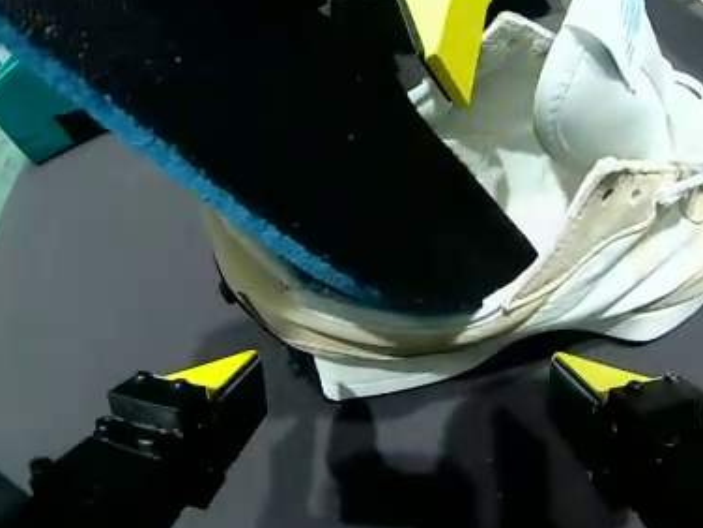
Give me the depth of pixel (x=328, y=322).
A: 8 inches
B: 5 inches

B: 5 inches

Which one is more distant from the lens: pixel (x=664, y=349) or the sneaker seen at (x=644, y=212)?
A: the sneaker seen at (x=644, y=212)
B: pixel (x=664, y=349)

B: pixel (x=664, y=349)

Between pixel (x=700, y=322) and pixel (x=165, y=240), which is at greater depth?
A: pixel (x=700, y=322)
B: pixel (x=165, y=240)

B: pixel (x=165, y=240)

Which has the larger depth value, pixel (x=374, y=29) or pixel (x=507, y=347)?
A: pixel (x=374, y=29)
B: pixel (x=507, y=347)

A: pixel (x=374, y=29)

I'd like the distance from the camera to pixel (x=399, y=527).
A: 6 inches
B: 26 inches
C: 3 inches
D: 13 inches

A: 6 inches

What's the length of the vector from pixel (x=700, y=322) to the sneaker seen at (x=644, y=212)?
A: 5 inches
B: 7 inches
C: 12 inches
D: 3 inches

A: 5 inches

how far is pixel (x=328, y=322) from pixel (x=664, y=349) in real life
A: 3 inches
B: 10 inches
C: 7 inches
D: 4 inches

C: 7 inches

